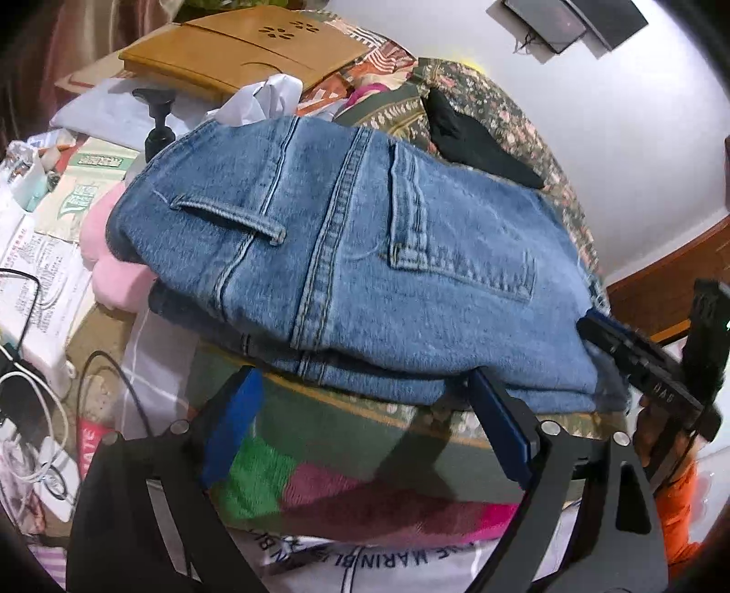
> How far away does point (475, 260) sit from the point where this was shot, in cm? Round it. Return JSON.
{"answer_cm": 15}
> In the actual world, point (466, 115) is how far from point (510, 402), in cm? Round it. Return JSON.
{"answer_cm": 64}
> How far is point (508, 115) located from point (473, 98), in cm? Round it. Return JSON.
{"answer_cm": 12}
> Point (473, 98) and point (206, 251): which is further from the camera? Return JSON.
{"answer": "point (473, 98)"}
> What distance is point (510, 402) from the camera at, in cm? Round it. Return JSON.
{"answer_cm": 8}
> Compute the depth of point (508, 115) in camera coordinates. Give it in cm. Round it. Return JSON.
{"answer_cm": 59}
